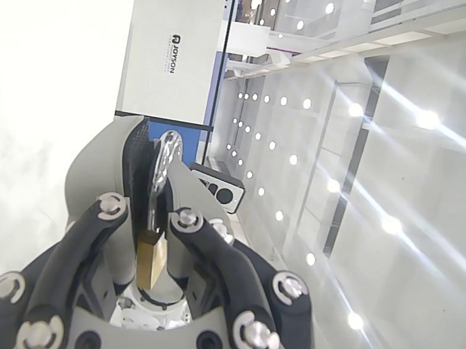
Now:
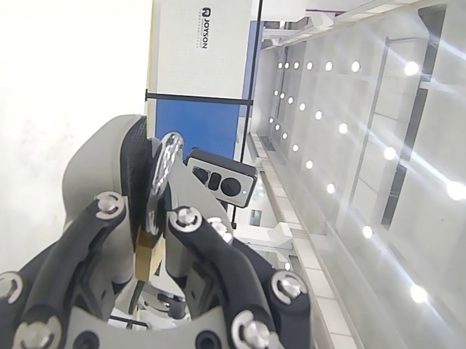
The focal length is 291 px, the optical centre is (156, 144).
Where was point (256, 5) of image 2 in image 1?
[223, 37]
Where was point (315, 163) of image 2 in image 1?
[266, 190]
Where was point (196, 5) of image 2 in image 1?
[167, 31]
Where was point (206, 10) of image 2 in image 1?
[176, 37]
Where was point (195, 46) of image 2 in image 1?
[163, 70]
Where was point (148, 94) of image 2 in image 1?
[116, 111]
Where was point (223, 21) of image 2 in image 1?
[191, 49]
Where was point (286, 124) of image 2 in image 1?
[242, 151]
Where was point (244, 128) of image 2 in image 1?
[203, 152]
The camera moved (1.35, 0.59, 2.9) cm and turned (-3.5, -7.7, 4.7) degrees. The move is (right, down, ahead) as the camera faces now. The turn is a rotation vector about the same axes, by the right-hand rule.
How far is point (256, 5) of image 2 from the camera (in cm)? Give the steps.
Same point in image 1: (223, 37)
Lens distortion: small
Without the rotation = (223, 37) rotated by (3.5, 7.7, -4.7) degrees = (258, 4)
Shift in x = 258 - 256 = 2 px, too small to triangulate
Depth by eye ≈ 271.4 cm
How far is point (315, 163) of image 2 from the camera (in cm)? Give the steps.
Same point in image 1: (266, 190)
Lens distortion: small
Without the rotation = (266, 190) rotated by (3.5, 7.7, -4.7) degrees = (315, 163)
Shift in x = 315 - 315 = 0 px, too small to triangulate
Depth by eye ≈ 761.9 cm
